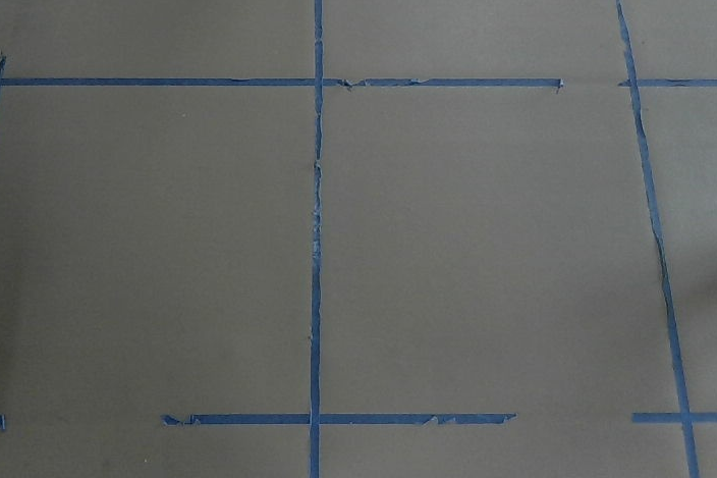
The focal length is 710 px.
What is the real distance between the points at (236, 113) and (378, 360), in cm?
34.2
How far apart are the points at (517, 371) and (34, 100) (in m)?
0.659
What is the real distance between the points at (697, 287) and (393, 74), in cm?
43.1
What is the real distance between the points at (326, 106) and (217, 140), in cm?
14.1
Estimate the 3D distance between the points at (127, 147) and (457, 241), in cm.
41.0
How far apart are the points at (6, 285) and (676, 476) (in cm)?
75.0
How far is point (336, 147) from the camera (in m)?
0.864
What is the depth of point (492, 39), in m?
0.927
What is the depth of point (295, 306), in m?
0.797
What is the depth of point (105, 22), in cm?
92.9
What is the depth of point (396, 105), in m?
0.890
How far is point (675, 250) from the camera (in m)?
0.824
